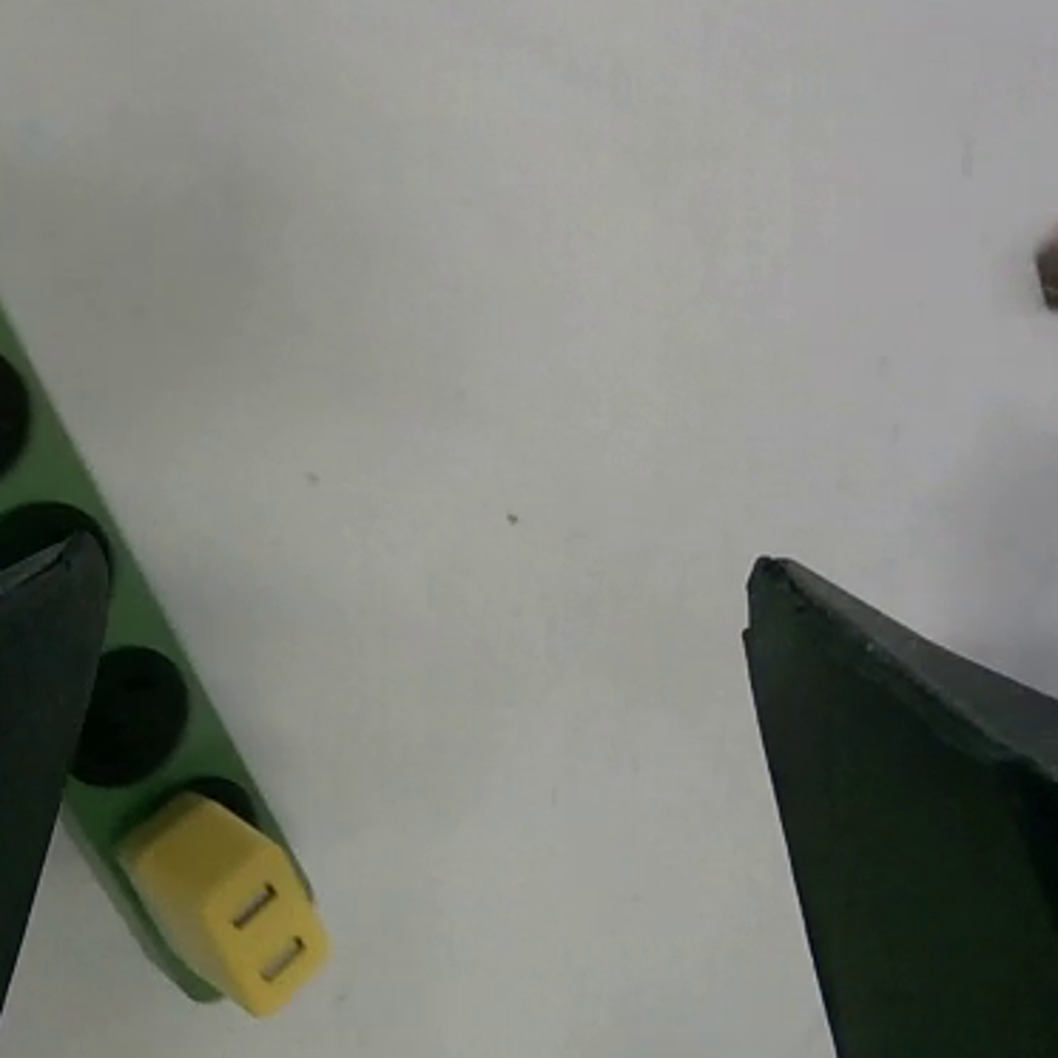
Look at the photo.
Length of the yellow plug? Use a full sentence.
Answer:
Measured along its longest side, the yellow plug is about 5.8 cm.
